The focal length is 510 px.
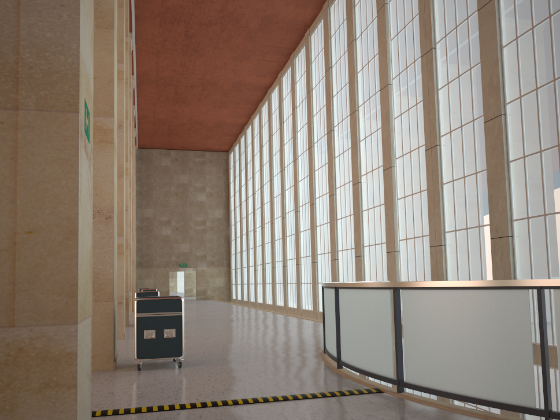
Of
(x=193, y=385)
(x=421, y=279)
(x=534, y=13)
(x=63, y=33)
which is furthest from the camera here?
(x=421, y=279)

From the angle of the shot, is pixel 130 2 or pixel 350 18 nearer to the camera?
pixel 350 18

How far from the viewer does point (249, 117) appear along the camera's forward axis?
4887 cm

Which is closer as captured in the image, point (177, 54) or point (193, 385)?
point (193, 385)

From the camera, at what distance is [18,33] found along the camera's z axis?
16.7 feet

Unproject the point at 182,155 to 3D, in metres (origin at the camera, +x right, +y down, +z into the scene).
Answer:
(-11.31, -6.22, 59.62)

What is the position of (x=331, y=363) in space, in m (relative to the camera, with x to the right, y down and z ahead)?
(1.12, 3.34, 11.00)

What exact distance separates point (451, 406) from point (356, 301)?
2.79 metres

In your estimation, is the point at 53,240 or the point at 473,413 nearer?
the point at 53,240

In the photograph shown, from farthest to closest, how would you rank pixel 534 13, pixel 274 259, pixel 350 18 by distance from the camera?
1. pixel 274 259
2. pixel 350 18
3. pixel 534 13

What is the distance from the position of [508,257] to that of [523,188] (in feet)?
6.40

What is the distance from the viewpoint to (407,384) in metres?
7.75

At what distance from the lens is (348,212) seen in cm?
2600

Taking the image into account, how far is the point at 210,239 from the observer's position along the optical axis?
59.3 meters

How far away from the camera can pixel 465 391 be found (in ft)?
22.5

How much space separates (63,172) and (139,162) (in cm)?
5544

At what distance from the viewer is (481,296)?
6.77 m

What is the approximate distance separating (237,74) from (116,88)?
2700 cm

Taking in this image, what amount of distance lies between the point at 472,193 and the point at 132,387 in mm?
12014

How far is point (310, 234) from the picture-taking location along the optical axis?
31.8 meters

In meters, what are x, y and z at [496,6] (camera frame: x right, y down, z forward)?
(6.29, -5.92, 15.34)

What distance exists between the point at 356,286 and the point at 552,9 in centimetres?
949

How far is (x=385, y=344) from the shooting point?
8354 mm
